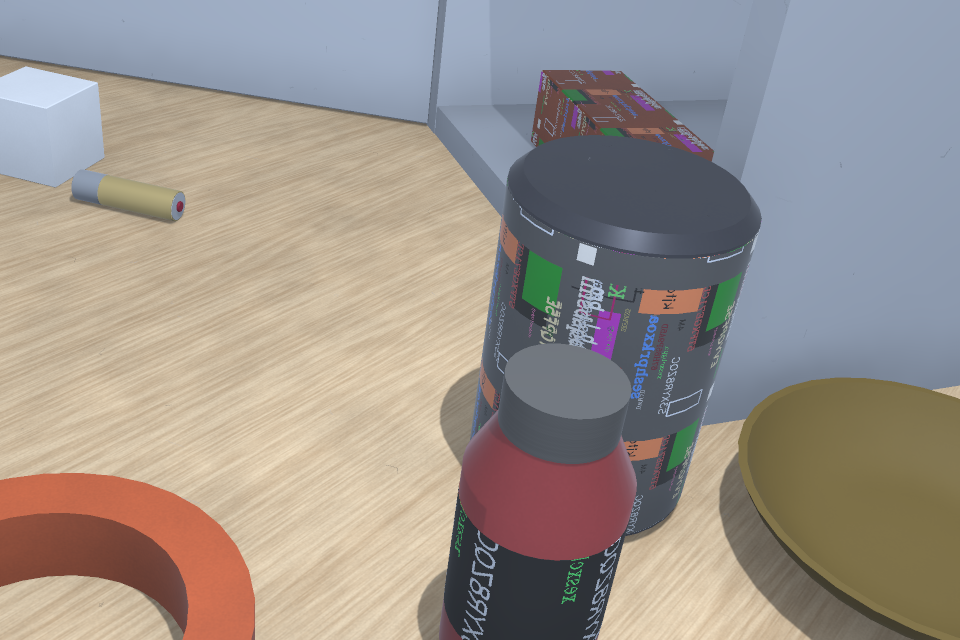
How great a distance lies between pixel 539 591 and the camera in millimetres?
243

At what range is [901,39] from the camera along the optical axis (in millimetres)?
312

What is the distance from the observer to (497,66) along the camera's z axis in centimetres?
58.2

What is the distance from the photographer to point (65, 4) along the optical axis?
58.7cm

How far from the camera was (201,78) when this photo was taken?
0.600 meters

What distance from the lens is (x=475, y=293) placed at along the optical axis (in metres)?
0.442

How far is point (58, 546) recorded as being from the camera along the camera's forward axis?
10.96 inches

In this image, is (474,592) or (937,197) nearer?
(474,592)

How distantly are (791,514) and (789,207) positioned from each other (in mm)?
102

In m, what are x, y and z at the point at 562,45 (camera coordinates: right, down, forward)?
(0.048, -0.161, 0.590)

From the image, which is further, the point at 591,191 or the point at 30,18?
the point at 30,18

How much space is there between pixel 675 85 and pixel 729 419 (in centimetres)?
31.2

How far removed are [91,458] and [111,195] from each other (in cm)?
17.4

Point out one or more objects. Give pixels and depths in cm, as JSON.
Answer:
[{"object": "bottle", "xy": [542, 502], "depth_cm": 23.2}, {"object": "block", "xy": [48, 126], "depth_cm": 46.3}]

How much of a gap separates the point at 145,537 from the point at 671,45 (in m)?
0.462

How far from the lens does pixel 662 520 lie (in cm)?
32.7

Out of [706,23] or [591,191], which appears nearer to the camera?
[591,191]

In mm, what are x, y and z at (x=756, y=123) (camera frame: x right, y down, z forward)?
(85, -60, 310)
